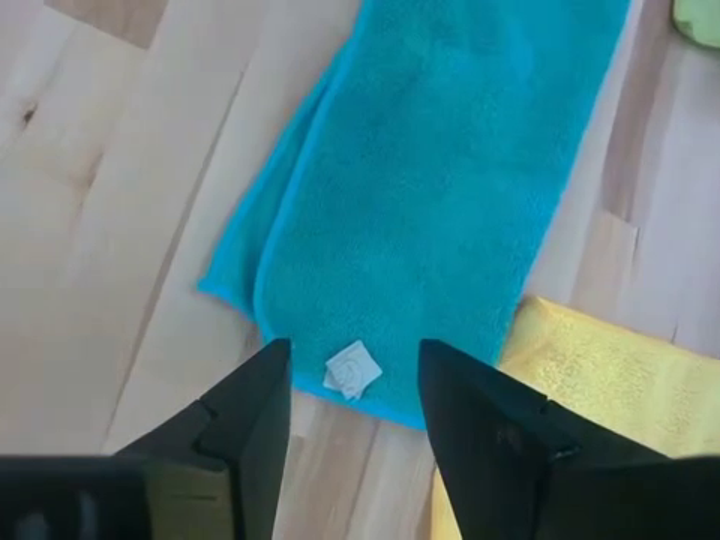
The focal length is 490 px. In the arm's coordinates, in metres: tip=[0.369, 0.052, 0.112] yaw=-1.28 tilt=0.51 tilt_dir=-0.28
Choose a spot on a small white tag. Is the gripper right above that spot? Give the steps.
Small white tag: pixel (350, 369)
Going straight down, the gripper lands at: (253, 328)
Offset right in the image ≈ 0.045 m
Offset up in the image ≈ -0.020 m
Image right, in the arm's axes = (cos(yaw), sin(yaw)) = (cos(-1.28), sin(-1.28)) = (0.287, -0.958)
Image up, in the arm's axes = (-sin(yaw), cos(yaw)) = (0.958, 0.287)
Move = offset right × image right + offset up × image up = 0.045 × (0.287, -0.958) + (-0.020) × (0.958, 0.287) = (-0.006, -0.049) m
New position = tip + move = (0.369, 0.052) + (-0.006, -0.049) = (0.363, 0.003) m
Distance to move = √((-0.006)² + (-0.049)²) = 0.049 m
Lined up (within 0.02 m)? 0.049 ≥ 0.02, so no
